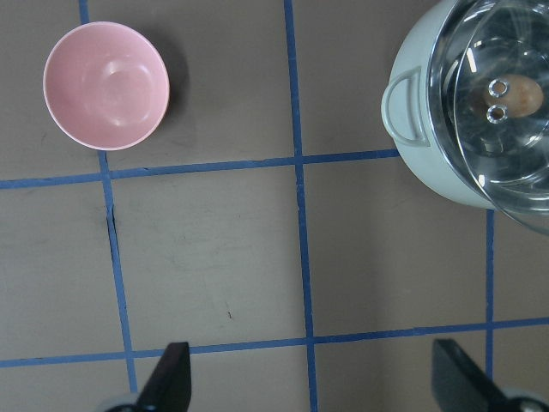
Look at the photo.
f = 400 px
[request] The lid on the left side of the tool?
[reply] no
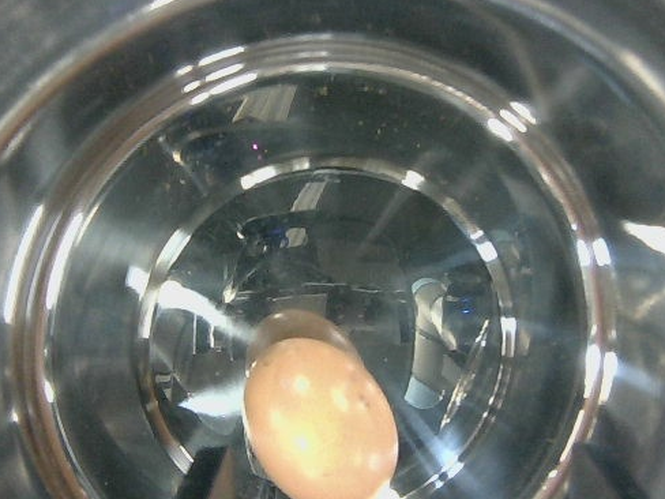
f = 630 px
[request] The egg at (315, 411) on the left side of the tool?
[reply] yes
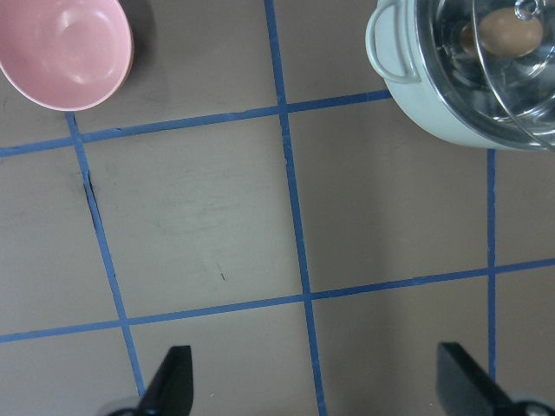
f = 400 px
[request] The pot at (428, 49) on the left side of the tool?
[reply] no
